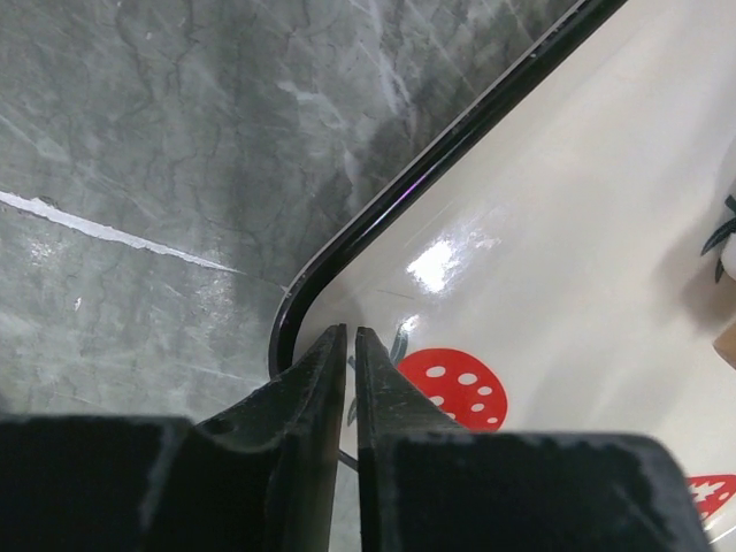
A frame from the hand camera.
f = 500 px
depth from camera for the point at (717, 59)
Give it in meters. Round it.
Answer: 0.13 meters
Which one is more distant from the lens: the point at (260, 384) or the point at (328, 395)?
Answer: the point at (260, 384)
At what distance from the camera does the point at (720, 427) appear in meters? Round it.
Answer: 0.20 meters
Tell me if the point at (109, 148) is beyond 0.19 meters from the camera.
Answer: no
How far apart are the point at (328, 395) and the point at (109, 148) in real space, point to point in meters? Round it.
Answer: 0.08 meters
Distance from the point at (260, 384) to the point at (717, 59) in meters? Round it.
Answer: 0.16 meters
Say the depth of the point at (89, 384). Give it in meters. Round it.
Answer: 0.15 meters
